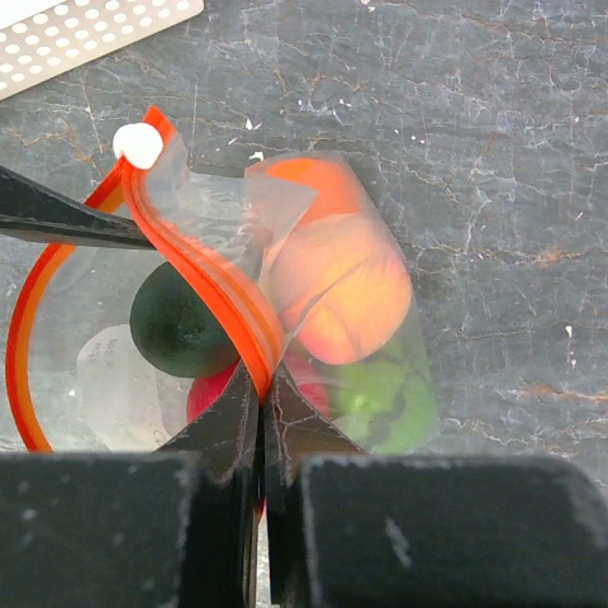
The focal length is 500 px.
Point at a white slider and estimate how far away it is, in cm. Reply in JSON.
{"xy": [138, 145], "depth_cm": 16.4}
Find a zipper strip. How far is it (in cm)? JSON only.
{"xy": [231, 310], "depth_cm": 13.2}
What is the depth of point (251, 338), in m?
0.129
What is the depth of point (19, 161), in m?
0.384
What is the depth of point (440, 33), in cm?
37.0
